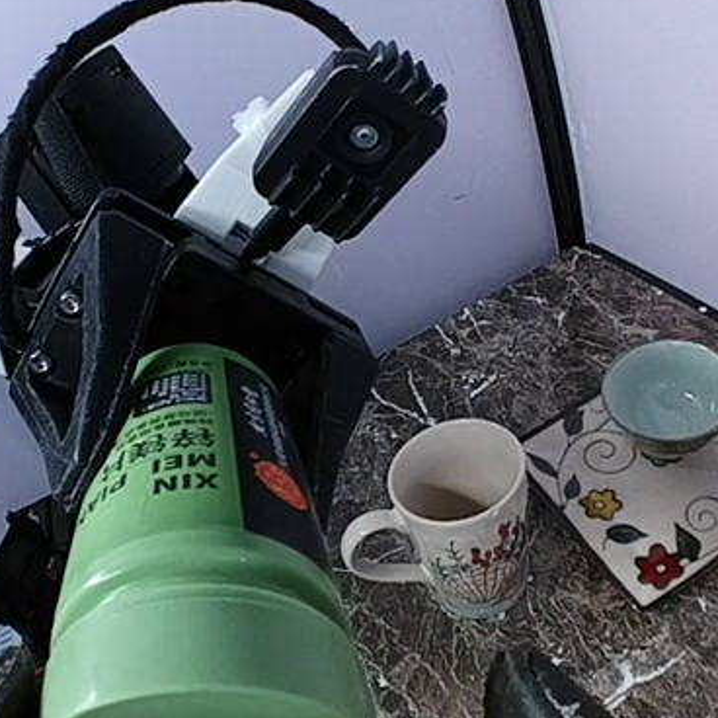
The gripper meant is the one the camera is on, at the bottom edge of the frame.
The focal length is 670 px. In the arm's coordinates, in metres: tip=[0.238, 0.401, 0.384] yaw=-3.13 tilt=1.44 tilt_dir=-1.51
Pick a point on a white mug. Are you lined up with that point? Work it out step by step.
White mug: at (461, 473)
Going straight down, the gripper lands at: (269, 686)
Offset right in the picture ≈ 0.050 m
Offset up in the picture ≈ 0.281 m
Picture right, in the arm's axes = (cos(yaw), sin(yaw)) = (cos(-3.13), sin(-3.13)) = (-1.000, -0.012)
Picture up, in the arm's axes = (-sin(yaw), cos(yaw)) = (0.012, -1.000)
Move = offset right × picture right + offset up × picture up = 0.050 × (-1.000, -0.012) + 0.281 × (0.012, -1.000) = (-0.047, -0.282) m
Target = tip + move = (0.238, 0.401) + (-0.047, -0.282) = (0.191, 0.119) m
Length of the move = √((-0.047)² + (-0.282)²) = 0.286 m
Lined up (within 0.02 m)? 0.286 ≥ 0.02, so no
